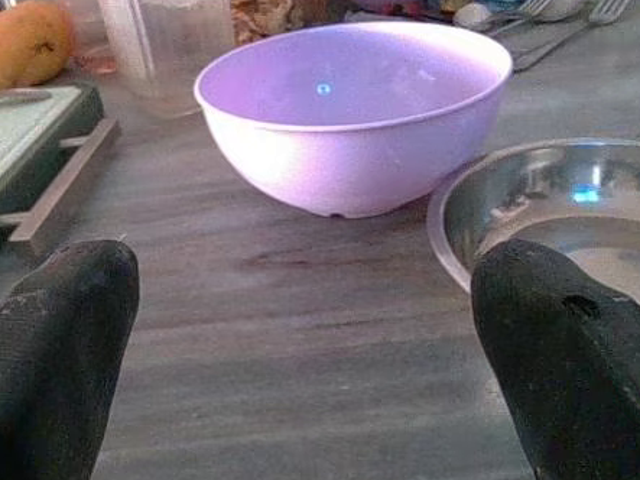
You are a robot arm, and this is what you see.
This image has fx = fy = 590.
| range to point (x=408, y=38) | 30.5 cm |
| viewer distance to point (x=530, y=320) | 8.4 cm |
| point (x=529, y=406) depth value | 8.6 cm |
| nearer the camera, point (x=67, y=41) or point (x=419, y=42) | point (x=419, y=42) |
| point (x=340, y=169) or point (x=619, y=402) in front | point (x=619, y=402) |
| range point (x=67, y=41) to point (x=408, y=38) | 33.6 cm |
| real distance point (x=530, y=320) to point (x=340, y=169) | 14.3 cm |
